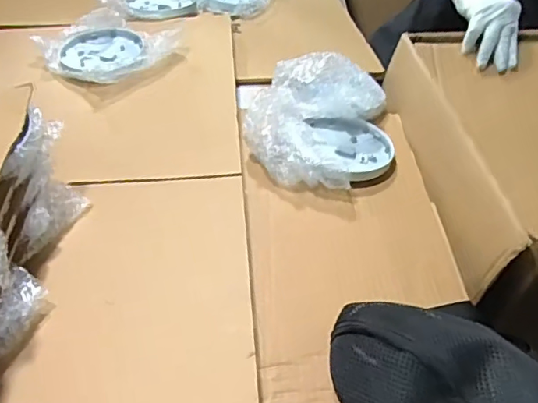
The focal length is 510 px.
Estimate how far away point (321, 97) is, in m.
0.64
